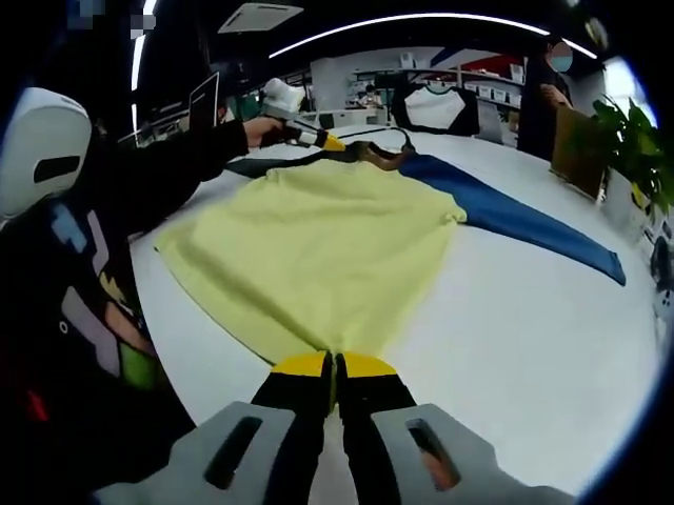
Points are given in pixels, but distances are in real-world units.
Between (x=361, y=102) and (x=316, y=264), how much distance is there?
4725mm

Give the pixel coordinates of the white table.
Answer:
[537, 316]

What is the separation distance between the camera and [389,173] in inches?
13.47

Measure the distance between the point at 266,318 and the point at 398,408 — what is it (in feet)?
0.372

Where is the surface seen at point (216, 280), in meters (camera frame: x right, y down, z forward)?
(-0.107, 0.026, 0.180)

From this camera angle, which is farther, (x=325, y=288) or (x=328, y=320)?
(x=325, y=288)

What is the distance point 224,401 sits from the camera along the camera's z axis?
3.91 inches

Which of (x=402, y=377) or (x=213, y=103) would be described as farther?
(x=213, y=103)

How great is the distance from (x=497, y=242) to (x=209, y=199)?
467mm

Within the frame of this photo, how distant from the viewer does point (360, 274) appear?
0.173 metres

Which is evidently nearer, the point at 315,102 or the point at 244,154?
the point at 244,154

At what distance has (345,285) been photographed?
0.165m

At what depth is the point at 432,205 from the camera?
9.54 inches

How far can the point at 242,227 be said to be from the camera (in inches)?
9.36

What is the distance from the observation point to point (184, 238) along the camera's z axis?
0.232 metres

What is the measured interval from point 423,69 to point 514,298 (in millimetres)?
5592

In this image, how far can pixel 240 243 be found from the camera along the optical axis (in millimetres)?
213

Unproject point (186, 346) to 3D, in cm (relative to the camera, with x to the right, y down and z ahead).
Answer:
(-11.2, 7.2, 13.0)
